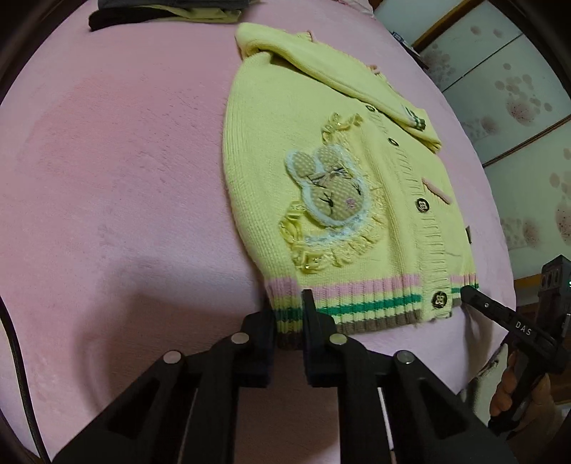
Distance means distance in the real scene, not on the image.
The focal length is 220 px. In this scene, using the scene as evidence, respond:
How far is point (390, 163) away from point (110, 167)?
0.189m

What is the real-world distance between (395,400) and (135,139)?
0.171 meters

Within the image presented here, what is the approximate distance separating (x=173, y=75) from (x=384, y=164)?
0.175 meters

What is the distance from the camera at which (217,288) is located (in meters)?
0.098

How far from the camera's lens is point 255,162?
0.117 metres

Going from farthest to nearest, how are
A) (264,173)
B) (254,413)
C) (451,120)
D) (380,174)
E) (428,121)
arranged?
(451,120) > (428,121) > (380,174) > (264,173) > (254,413)

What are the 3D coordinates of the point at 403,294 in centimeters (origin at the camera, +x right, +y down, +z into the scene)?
(7.3, 3.2, 12.1)

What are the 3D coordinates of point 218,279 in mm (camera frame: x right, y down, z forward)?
(-31, 17, 99)

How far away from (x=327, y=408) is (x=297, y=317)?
6.3 centimetres

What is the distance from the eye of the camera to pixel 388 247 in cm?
13.0

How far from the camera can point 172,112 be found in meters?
0.108

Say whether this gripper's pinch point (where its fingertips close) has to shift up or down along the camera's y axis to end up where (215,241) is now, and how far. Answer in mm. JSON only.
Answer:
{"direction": "up", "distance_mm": 35}

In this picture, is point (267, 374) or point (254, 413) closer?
point (267, 374)

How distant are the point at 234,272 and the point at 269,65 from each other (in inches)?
7.11

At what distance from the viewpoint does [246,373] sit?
0.062m

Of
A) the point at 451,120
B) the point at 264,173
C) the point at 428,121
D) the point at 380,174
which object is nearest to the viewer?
the point at 264,173

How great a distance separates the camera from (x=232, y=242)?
0.106 metres

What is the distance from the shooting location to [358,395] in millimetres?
49

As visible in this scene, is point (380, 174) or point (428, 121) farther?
point (428, 121)

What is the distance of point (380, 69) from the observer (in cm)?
27.8

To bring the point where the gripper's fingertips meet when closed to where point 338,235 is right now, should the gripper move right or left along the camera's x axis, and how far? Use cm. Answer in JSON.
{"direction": "right", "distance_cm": 3.0}

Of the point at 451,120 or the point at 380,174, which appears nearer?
the point at 380,174

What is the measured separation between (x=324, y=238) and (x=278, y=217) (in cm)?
2.8

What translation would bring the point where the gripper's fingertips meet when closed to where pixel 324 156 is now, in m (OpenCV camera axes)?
(0.025, -0.091, 0.005)

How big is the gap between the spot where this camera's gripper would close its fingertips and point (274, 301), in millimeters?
33

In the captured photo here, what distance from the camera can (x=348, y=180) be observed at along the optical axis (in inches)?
5.27

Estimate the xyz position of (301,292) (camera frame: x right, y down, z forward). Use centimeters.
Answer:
(0.7, 2.4, 10.3)
